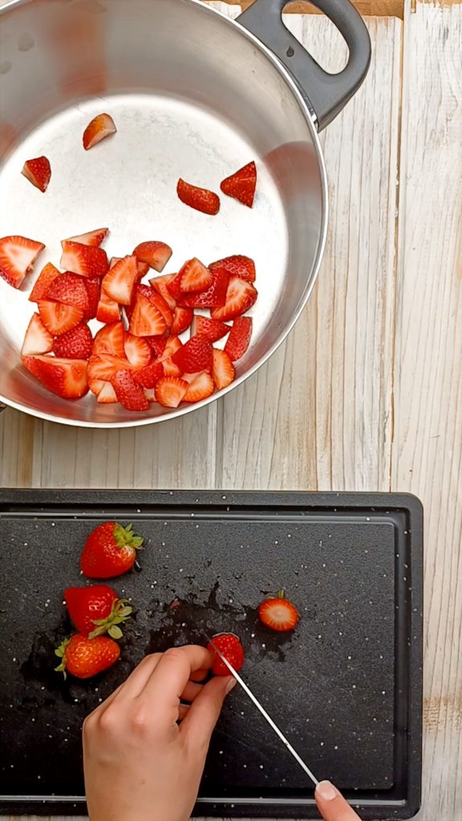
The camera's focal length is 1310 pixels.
Prompt: Need depth of the spot at pixel (388, 454) from the camera. Round it.
Response: About 38in from the camera.

Prompt: What is the direct line distance between the whole strawberry at (97, 610) and the strawberry slice at (59, 374)? Round it.
Response: That's roughly 7in.

Prompt: How much distance separates the camera from the whole strawberry at (97, 610)? Round it.
Response: It's 37in away.

Prompt: Does the strawberry slice at (59, 374) sit beyond the 20in mark from the camera?
Response: Yes

Prompt: I'm wondering how far the spot at pixel (388, 454) is from the red strawberry at (87, 655). Round it.
Response: roughly 10in

